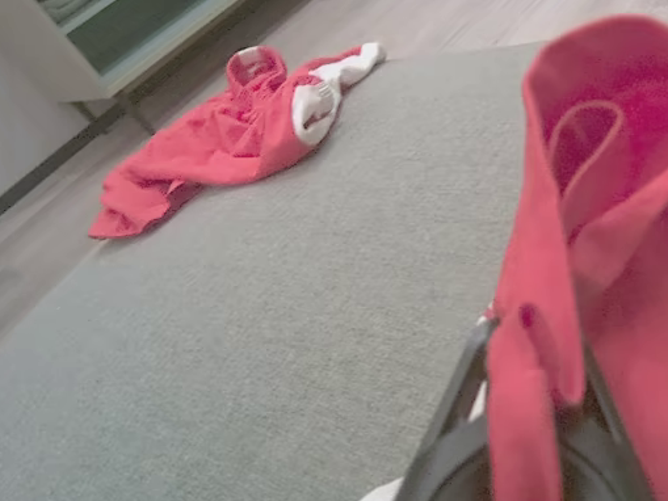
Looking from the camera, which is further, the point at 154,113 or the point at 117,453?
the point at 154,113

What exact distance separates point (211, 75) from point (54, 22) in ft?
1.489

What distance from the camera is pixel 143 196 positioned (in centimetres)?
53.7

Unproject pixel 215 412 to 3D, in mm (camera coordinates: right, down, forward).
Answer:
(-51, 73, 313)

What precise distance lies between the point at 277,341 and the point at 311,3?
2160 millimetres

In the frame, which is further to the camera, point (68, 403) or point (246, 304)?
point (68, 403)

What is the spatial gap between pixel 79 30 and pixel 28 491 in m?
1.985

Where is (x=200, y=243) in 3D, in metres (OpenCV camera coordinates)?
(-0.081, -0.004, 0.452)

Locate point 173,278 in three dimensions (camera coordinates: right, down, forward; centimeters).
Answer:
(-9.4, 1.8, 43.5)

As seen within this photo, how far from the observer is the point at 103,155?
85.17 inches

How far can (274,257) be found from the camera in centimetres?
38.2

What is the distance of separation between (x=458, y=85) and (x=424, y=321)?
0.725 ft

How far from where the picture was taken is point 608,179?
10.3 cm

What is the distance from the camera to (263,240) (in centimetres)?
40.4

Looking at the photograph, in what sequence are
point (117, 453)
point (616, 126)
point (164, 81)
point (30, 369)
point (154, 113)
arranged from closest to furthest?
point (616, 126) < point (117, 453) < point (30, 369) < point (154, 113) < point (164, 81)

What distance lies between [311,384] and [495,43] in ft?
4.085

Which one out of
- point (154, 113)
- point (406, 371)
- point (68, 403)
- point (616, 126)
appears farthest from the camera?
point (154, 113)

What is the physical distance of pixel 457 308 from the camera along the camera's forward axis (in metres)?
0.263

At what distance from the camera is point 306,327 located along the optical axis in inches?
12.42

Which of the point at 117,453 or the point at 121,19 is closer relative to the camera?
the point at 117,453

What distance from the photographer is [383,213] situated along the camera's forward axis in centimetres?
35.1

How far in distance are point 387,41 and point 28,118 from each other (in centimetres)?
114.2

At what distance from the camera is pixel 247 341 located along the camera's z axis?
1.106 ft
